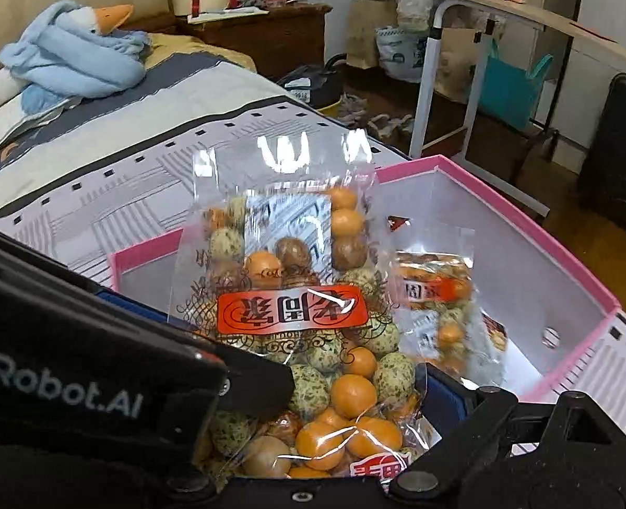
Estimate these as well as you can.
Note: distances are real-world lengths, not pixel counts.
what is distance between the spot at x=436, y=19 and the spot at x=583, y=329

Approx. 749 millimeters

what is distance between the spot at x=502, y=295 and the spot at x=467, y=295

Approx. 69 millimeters

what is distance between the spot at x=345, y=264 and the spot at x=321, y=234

Approx. 16 millimeters

